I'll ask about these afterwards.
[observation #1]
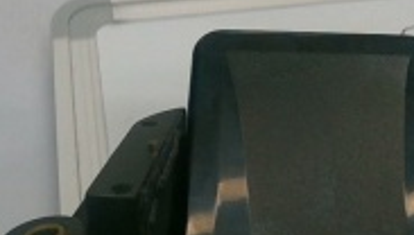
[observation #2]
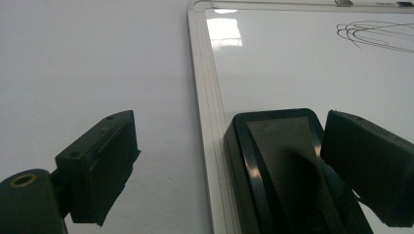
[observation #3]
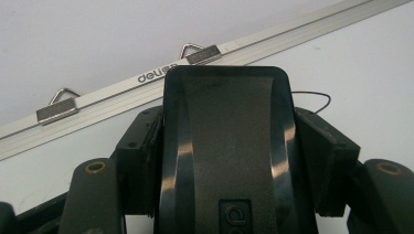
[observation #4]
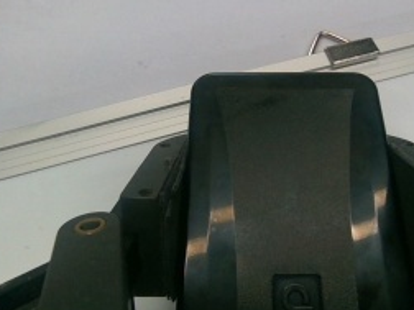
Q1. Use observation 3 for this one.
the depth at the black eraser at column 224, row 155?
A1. 3.0 inches.

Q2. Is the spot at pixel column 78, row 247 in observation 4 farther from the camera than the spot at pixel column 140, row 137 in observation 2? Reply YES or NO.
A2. NO.

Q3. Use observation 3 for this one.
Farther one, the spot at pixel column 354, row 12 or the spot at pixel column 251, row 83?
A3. The spot at pixel column 354, row 12.

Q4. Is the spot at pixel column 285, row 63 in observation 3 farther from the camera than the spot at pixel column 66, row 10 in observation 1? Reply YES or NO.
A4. NO.

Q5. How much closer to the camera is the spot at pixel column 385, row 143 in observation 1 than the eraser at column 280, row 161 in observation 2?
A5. 0.8 inches.

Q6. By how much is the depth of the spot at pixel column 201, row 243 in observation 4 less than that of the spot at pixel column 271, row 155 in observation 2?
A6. 1.2 inches.

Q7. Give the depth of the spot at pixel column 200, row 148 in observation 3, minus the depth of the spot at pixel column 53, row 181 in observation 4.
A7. -1.7 inches.

